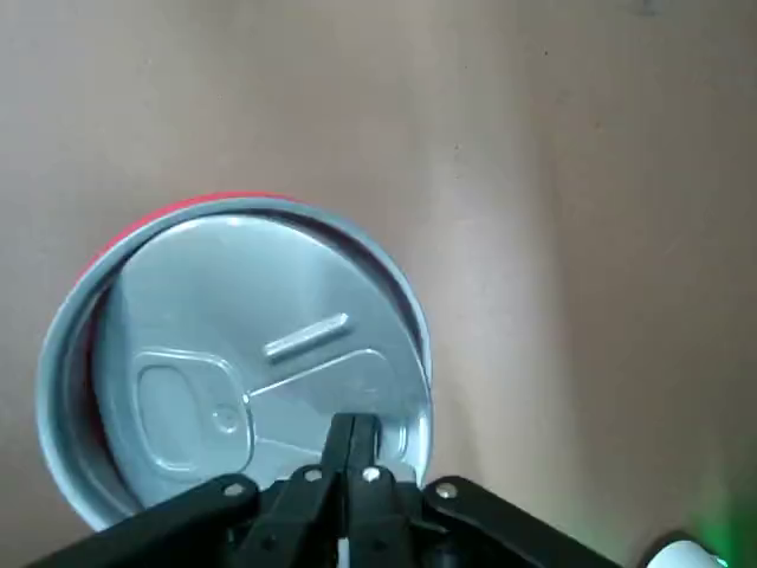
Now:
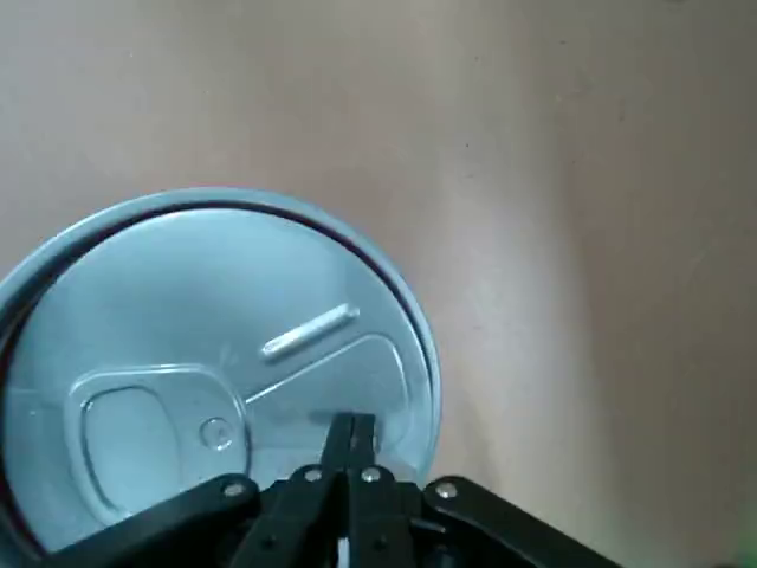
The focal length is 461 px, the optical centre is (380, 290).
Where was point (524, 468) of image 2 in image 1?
[502, 443]
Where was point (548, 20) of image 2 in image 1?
[532, 31]
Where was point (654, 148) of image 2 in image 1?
[627, 152]
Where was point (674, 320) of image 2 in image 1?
[641, 310]
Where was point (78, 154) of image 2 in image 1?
[99, 152]
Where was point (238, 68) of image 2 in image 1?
[246, 73]
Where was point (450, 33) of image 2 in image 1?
[441, 43]
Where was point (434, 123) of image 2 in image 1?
[426, 127]
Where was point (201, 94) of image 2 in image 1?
[212, 97]
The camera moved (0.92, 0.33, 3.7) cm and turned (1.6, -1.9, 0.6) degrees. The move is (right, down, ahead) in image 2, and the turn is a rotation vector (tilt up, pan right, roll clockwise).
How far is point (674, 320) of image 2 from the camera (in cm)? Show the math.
Match in image 1: (641, 310)
Lens distortion: small
Without the rotation = (641, 310) rotated by (-1.6, 1.9, -0.6) degrees = (662, 321)
Parallax in x = 662 − 674 = -12 px
Pixels from centre = 662 − 380 = 282 px
Depth = (focal length × move right − pixels from centre × move ahead) ÷ parallax = (461 × 0.92 − 282 × 3.7) ÷ (-12) = (424.12 − 1043.4) ÷ (-12) = -619.28 ÷ (-12) = 51.6 cm
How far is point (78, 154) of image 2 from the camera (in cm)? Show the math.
Match in image 1: (99, 152)
Lens distortion: small
Without the rotation = (99, 152) rotated by (-1.6, 1.9, -0.6) degrees = (120, 171)
Parallax in x = 120 − 78 = 42 px
Pixels from centre = 120 − 380 = -260 px
Depth = (focal length × move right − pixels from centre × move ahead) ÷ parallax = (461 × 0.92 − (-260) × 3.7) ÷ 42 = (424.12 − (-962)) ÷ 42 = 1386.12 ÷ 42 = 33.0 cm
